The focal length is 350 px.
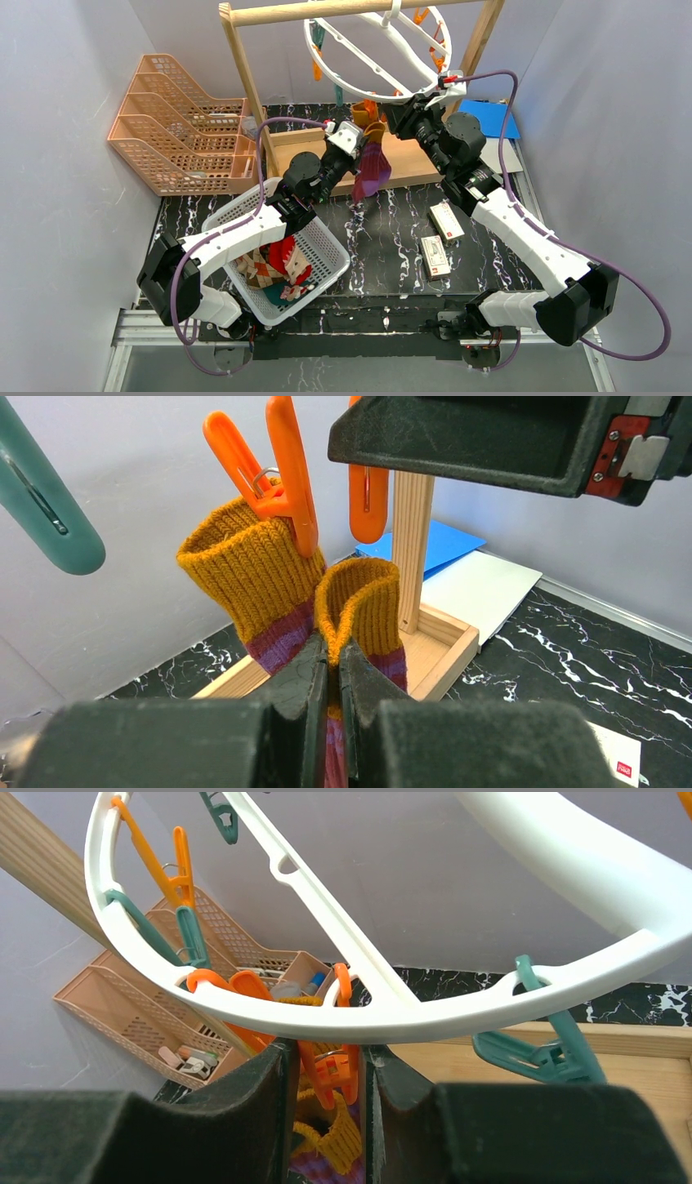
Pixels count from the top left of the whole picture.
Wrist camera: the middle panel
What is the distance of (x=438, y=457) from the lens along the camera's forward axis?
11.0cm

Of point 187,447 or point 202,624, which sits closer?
point 187,447

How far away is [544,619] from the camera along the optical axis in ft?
1.84

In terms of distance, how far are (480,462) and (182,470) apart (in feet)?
1.62

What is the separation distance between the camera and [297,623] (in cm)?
15.3

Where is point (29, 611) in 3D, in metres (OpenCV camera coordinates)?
(-0.406, 0.020, 0.454)

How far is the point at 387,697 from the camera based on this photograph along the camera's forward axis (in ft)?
0.26

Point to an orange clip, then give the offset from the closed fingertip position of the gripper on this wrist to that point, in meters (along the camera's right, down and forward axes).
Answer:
(281, 495), offset (-0.019, -0.055, -0.020)

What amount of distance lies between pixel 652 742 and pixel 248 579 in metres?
0.51

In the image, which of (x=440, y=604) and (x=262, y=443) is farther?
(x=440, y=604)

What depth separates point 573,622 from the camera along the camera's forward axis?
54.9 cm

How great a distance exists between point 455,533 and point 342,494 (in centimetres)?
26.6

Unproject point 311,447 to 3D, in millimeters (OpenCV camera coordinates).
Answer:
(-49, -256, 611)

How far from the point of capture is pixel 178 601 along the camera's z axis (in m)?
0.57

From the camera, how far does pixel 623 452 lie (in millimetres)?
87

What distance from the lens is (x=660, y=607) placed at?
54.0 centimetres

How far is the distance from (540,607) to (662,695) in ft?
0.63

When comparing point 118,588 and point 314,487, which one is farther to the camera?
point 314,487
